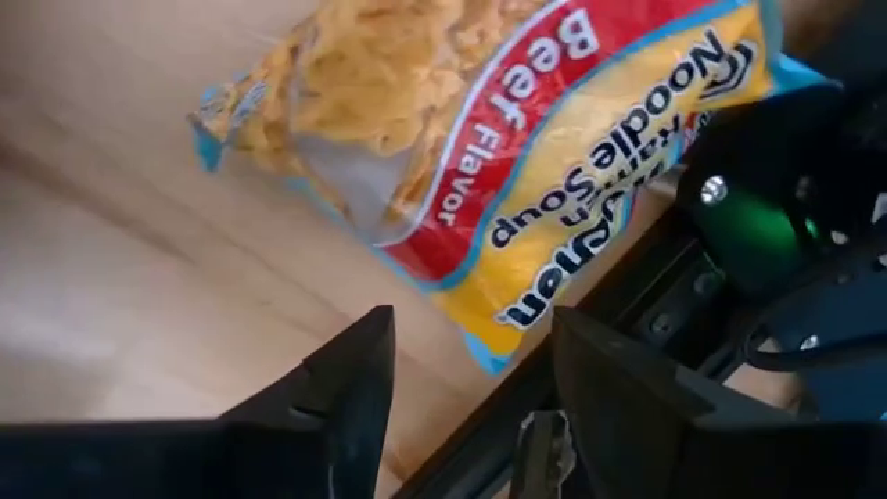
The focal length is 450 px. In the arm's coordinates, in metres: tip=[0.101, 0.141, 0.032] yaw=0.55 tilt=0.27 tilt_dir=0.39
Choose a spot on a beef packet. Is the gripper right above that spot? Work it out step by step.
Beef packet: at (527, 153)
Going straight down, the gripper lands at: (471, 304)
Offset right in the image ≈ 0.011 m
Offset up in the image ≈ 0.040 m
Image right, in the arm's axes = (cos(yaw), sin(yaw)) = (cos(0.55), sin(0.55)) = (0.853, 0.523)
Image up, in the arm's axes = (-sin(yaw), cos(yaw)) = (-0.523, 0.853)
Move = offset right * image right + offset up * image up = 0.011 * (0.853, 0.523) + 0.040 * (-0.523, 0.853) = (-0.012, 0.040) m
Goal = tip + move = (0.101, 0.141) + (-0.012, 0.040) = (0.089, 0.181) m
Distance to move = sqrt((-0.012)^2 + 0.040^2) = 0.042 m
Lined up (within 0.02 m)? 0.042 >= 0.02, so no
